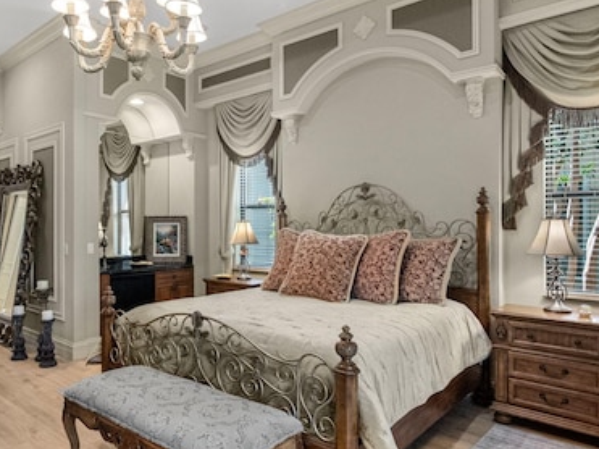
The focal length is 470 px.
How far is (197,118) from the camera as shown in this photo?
5.87 m

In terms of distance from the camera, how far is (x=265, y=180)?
5.47 meters

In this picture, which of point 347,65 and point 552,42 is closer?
point 552,42

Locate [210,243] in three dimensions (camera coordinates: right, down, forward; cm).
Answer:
(-117, 24, 589)

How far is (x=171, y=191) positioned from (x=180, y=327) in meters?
3.59

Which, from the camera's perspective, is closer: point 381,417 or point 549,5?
point 381,417

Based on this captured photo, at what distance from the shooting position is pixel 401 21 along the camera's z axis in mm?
4122

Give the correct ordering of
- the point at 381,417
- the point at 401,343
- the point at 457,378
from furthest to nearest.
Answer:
the point at 457,378 > the point at 401,343 > the point at 381,417

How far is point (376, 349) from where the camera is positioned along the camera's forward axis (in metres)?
2.39

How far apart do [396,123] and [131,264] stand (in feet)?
11.3

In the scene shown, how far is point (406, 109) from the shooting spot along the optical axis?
13.8 ft

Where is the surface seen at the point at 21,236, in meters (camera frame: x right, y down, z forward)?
(-3.23, 0.14, 5.01)

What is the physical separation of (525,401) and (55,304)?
4.35 meters

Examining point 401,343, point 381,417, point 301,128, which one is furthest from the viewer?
point 301,128

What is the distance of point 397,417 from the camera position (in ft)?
7.84

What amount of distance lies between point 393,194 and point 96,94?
3.17 metres

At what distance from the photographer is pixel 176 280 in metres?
5.63

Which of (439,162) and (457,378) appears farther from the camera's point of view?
(439,162)

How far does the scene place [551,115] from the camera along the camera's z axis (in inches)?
144

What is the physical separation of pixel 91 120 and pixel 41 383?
8.61 ft

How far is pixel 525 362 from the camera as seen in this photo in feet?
11.0

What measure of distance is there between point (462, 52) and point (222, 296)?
105 inches

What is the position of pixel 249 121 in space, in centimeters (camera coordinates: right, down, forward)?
(-61, -118, 533)
